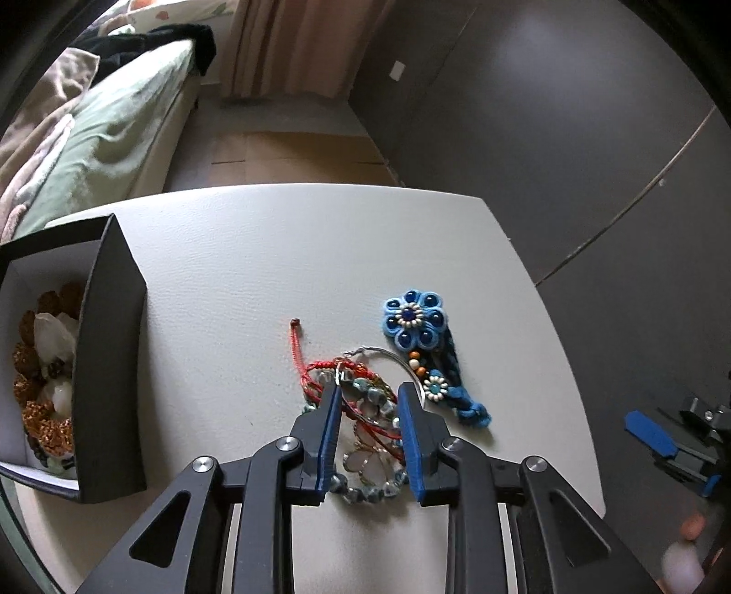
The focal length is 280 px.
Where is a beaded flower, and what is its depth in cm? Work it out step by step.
Pixel: (415, 318)
Endpoints: (382, 322), (446, 318)
Apparent size = √((446 - 382)² + (322 - 318)²) = 64 px
Actual size ≈ 3.6 cm
Distance from the camera = focal length · actual size / apparent size = 280 · 3.6 / 64 = 15.8 cm
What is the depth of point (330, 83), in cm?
103.7
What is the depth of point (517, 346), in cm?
19.1
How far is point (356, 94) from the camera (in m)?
1.129
